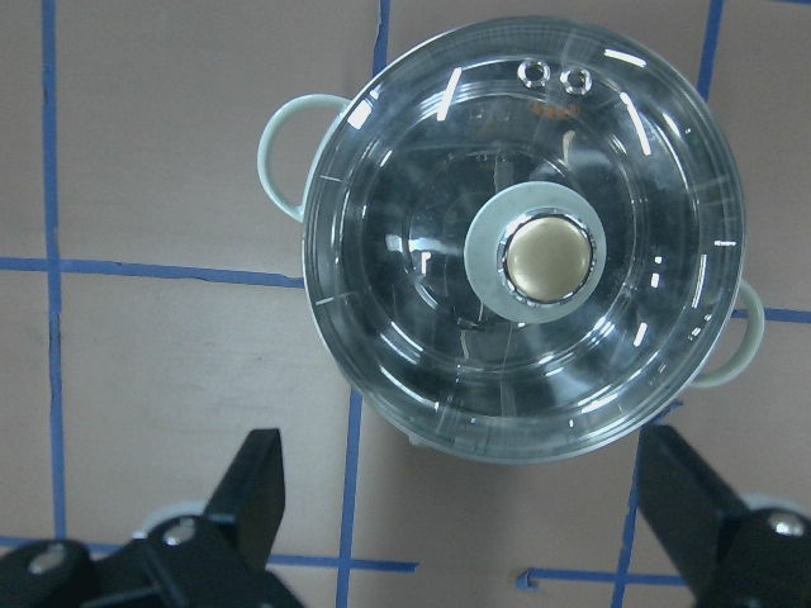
From the wrist camera view, how far is the lid near (525, 218) from the fingertips?
about 135 mm
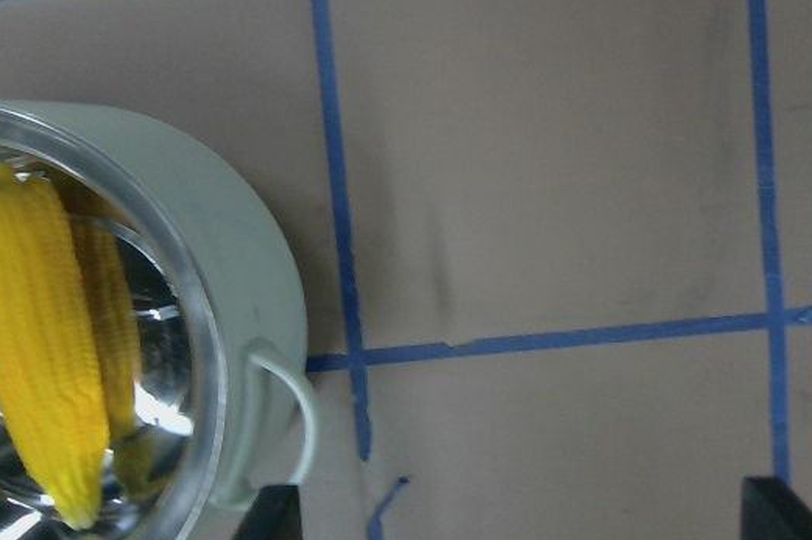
From the wrist camera view, how far is the corn near (21, 273) from the fingertips?
about 258 mm
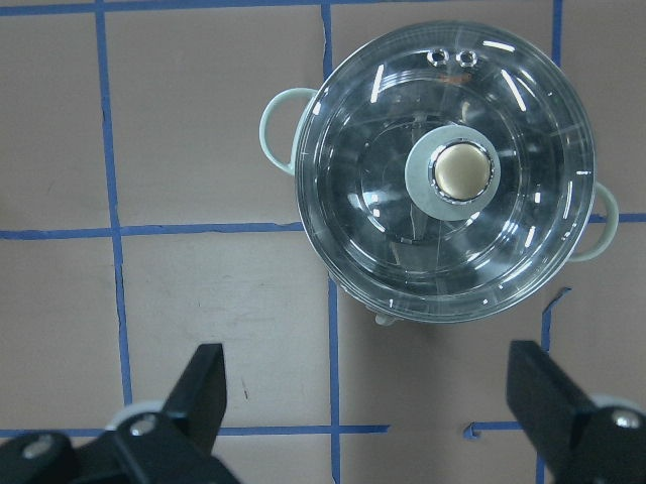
From the wrist camera view, how far is the lid near (445, 150) from the fingertips?
about 198 mm
